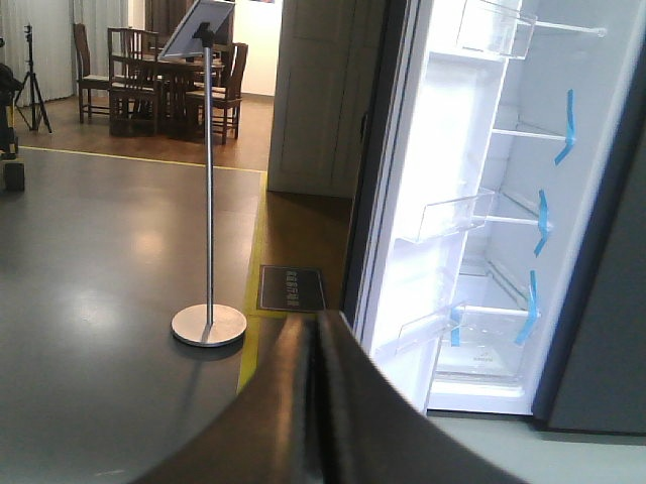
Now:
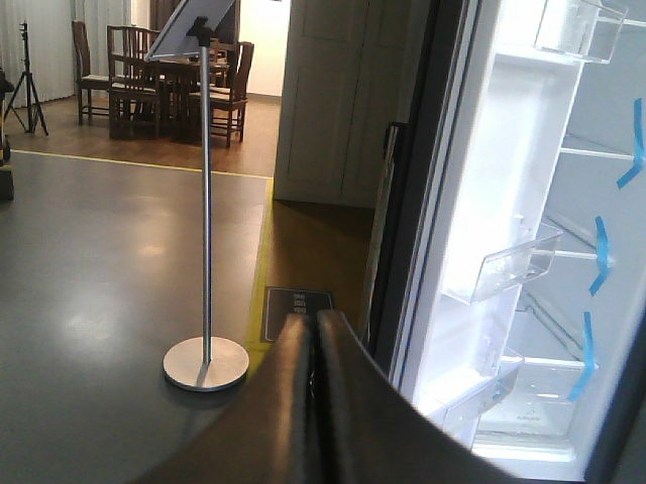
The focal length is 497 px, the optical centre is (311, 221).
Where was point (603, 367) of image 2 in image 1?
[543, 315]
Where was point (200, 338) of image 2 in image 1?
[203, 305]
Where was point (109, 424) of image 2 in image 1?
[127, 371]
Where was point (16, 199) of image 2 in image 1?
[26, 189]
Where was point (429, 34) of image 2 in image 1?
[382, 38]
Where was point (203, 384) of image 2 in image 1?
[207, 341]
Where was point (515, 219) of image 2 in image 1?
[460, 184]
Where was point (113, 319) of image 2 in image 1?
[124, 290]
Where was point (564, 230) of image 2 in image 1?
[512, 201]
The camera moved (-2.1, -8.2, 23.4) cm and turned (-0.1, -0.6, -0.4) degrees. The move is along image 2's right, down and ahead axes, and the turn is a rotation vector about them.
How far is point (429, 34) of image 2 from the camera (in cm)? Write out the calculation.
Match in image 1: (382, 38)
Lens distortion: small
Corrected for the turn = (382, 38) rotated by (0.1, 0.6, 0.4) degrees = (389, 37)
Shift in x = 389 − 429 = -40 px
Pixels from centre = 389 − 311 = 78 px
Depth = (focal length × move right − pixels from centre × move ahead) ÷ shift = (497 × (-2.1) − 78 × 23.4) ÷ (-40) = (-1043.7 − 1825.2) ÷ (-40) = -2868.9 ÷ (-40) = 71.7 cm
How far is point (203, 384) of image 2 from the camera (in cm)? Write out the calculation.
Match in image 1: (207, 341)
Lens distortion: small
Corrected for the turn = (207, 341) rotated by (0.1, 0.6, 0.4) degrees = (212, 339)
Shift in y = 339 − 384 = -45 px
Pixels from centre = 339 − 221 = 118 px
Depth = (focal length × move down − pixels from centre × move ahead) ÷ shift = (497 × (-8.2) − 118 × 23.4) ÷ (-45) = (-4075.4 − 2761.2) ÷ (-45) = -6836.6 ÷ (-45) = 151.9 cm
